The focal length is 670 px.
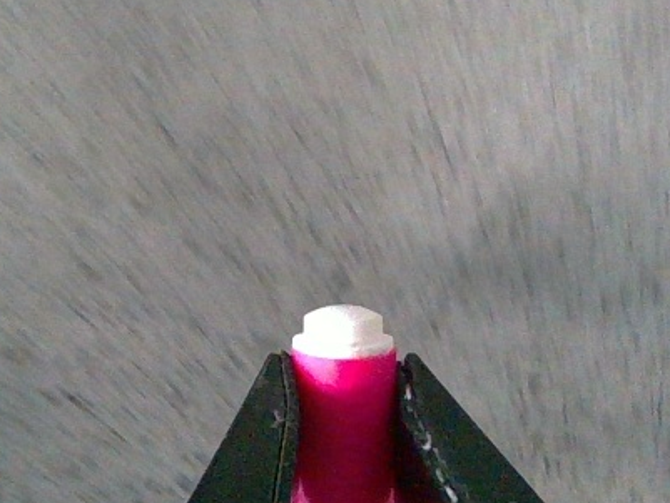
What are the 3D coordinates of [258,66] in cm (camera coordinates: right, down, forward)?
(-2.2, -5.3, 18.7)

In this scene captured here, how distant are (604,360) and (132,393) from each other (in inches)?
4.43

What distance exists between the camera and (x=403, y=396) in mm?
89

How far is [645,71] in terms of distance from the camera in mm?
186

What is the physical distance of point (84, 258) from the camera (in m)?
0.17

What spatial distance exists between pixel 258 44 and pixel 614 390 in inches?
5.09

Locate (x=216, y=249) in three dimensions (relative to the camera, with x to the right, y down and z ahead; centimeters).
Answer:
(-3.1, 0.0, 17.1)

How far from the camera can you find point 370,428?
3.45 inches

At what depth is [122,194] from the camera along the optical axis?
0.18m

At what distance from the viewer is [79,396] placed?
0.16 meters

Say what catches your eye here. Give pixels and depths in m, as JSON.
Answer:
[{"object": "pink pen", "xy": [346, 462], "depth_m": 0.088}]

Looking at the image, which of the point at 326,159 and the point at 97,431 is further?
the point at 326,159

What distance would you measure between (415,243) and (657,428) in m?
0.07

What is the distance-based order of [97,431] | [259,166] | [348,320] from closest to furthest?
1. [348,320]
2. [97,431]
3. [259,166]

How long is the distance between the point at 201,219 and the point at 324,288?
0.123ft

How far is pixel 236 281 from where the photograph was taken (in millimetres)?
168

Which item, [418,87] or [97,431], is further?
[418,87]

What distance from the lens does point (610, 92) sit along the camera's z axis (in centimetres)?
18.4
